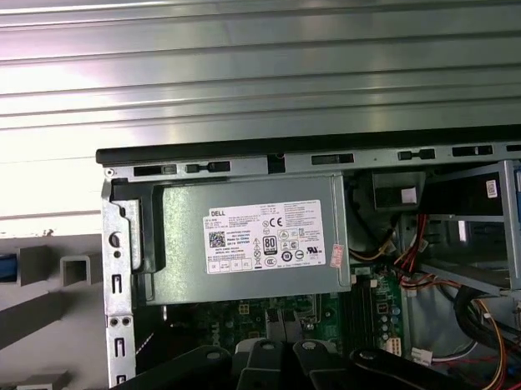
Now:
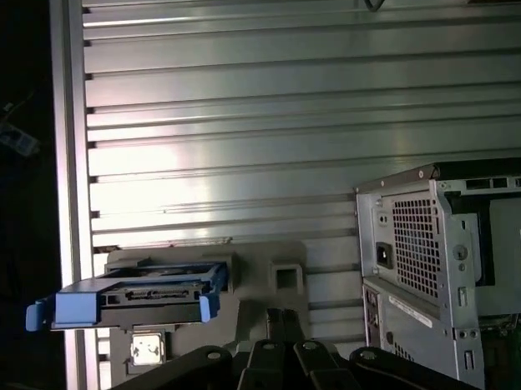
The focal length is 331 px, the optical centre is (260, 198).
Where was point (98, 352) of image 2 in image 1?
out of view
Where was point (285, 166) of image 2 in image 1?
hidden
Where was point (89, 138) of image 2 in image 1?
out of view
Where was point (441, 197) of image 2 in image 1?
[106, 184]
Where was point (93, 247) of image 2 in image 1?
out of view
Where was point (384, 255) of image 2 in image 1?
hidden
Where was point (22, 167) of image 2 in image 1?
out of view
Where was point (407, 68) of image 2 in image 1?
[229, 60]
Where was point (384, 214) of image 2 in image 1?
hidden
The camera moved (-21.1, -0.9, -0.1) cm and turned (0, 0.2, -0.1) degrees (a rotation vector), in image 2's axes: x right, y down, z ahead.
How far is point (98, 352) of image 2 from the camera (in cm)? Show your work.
Match in image 1: out of view, so can't triangulate
Depth by eye ≈ 36.2 cm
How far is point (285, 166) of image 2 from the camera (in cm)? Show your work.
Match in image 1: hidden, so can't triangulate
Depth by eye ≈ 37.7 cm
